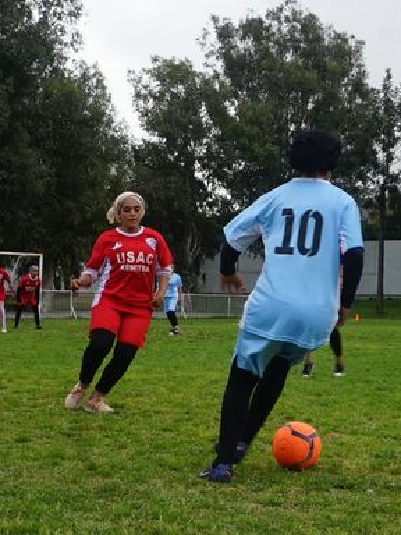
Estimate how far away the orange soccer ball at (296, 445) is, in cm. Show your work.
Opposite edges: (271, 445), (322, 445)
True size ≈ 30.9 cm
Size in the image = 322 - 271 = 51 px
Focal length ≈ 860 px
Distance from the camera = focal length * true size / size in the image = 860 * 30.9 / 51 = 521.1 cm
